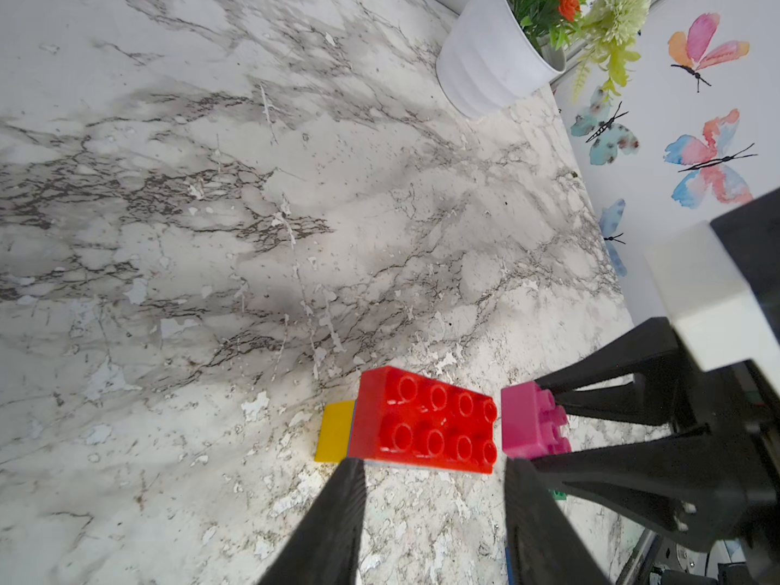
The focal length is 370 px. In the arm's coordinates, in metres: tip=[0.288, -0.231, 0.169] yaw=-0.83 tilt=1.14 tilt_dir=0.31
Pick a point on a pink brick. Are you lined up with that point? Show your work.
Pink brick: pixel (534, 419)
Where the gripper would land if lowered straight down: (237, 475)
Gap right in the image ≈ 0.076 m
Gap up in the image ≈ 0.020 m
Image right, in the arm's axes = (cos(yaw), sin(yaw)) = (cos(-0.83), sin(-0.83)) = (0.675, -0.738)
Image up, in the arm's axes = (-sin(yaw), cos(yaw)) = (0.738, 0.675)
Move = gap right · image right + gap up · image up = 0.076 · (0.675, -0.738) + 0.020 · (0.738, 0.675) = (0.066, -0.043) m
Target = tip + move = (0.288, -0.231) + (0.066, -0.043) = (0.354, -0.274) m
Distance to move = √(0.066² + (-0.043)²) = 0.079 m
Lined up (within 0.02 m)? 0.079 ≥ 0.02, so no
